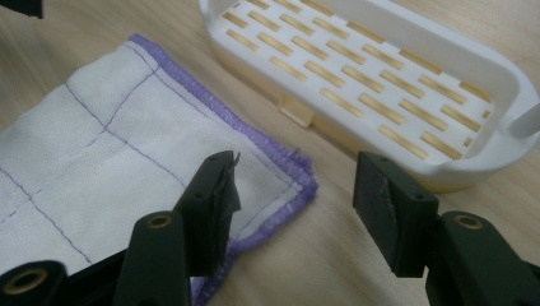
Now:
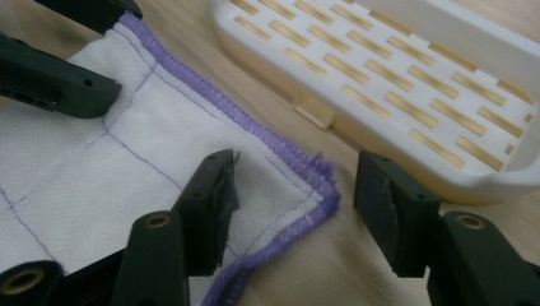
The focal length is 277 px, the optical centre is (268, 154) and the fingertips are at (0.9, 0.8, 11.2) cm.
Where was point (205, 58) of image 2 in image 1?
[201, 65]
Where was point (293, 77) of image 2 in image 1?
[277, 82]
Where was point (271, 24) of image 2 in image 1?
[259, 36]
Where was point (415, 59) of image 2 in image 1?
[387, 64]
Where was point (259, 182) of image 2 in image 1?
[246, 174]
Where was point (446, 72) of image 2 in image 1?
[414, 75]
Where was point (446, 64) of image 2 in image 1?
[414, 68]
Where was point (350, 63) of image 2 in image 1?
[329, 69]
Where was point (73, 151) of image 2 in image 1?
[82, 147]
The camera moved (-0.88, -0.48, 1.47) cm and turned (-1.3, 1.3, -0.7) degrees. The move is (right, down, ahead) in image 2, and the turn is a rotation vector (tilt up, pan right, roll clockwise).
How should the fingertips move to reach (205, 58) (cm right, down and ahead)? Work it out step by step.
Match in image 1: (201, 65)
Lens distortion: small
Without the rotation = (201, 65) rotated by (1.3, -1.3, 0.7) degrees = (195, 57)
Disparity in x = 195 - 205 = -10 px
Pixels from centre = 195 - 268 = -73 px
Depth = (focal length * move right - pixels from centre * move ahead) / disparity = (277 * (-0.88) - (-73) * 1.47) / (-10) = (-243.76 - (-107.31)) / (-10) = -136.45 / (-10) = 13.6 cm
Right of the camera = (x - centre x) * depth / focal length = (205 - 268) * 13.6 / 277 = -3.1 cm
Down from the camera = (y - centre y) * depth / focal length = (58 - 154) * 13.6 / 277 = -4.7 cm
From the fingertips = (right, down, depth) - fingertips = (-3.1, -4.7, 13.6) - (0.9, 0.8, 11.2) = (-4.0, -5.5, 2.4) cm
Is that point where the fingertips would close? no
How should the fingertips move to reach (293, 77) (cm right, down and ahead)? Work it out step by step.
Match in image 1: (277, 82)
Lens distortion: small
Without the rotation = (277, 82) rotated by (1.3, -1.3, 0.7) degrees = (272, 75)
Disparity in x = 272 - 293 = -21 px
Pixels from centre = 272 - 268 = 4 px
Depth = (focal length * move right - pixels from centre * move ahead) / disparity = (277 * (-0.88) - 4 * 1.47) / (-21) = (-243.76 - 5.88) / (-21) = -249.64 / (-21) = 11.9 cm
Right of the camera = (x - centre x) * depth / focal length = (293 - 268) * 11.9 / 277 = 1.1 cm
Down from the camera = (y - centre y) * depth / focal length = (77 - 154) * 11.9 / 277 = -3.3 cm
From the fingertips = (right, down, depth) - fingertips = (1.1, -3.3, 11.9) - (0.9, 0.8, 11.2) = (0.2, -4.1, 0.7) cm
Is that point where the fingertips would close? no
